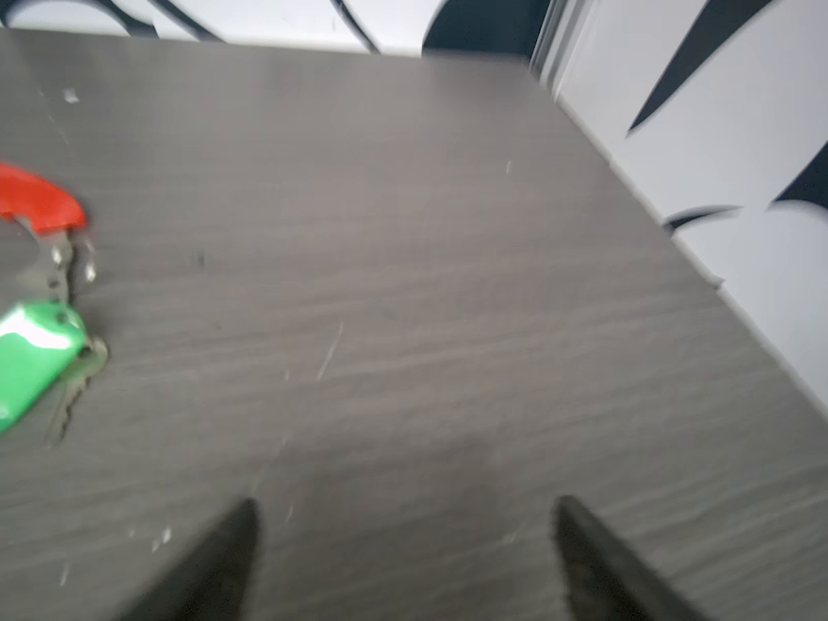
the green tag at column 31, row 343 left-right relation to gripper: Left.
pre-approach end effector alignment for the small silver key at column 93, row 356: Left by 12.7 cm, up by 0.9 cm.
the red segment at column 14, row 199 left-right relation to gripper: Left.
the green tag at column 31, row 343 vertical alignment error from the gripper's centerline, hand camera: Up by 2.2 cm.
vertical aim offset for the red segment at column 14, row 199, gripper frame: Up by 5.8 cm.
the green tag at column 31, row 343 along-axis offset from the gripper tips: 4.9 cm.
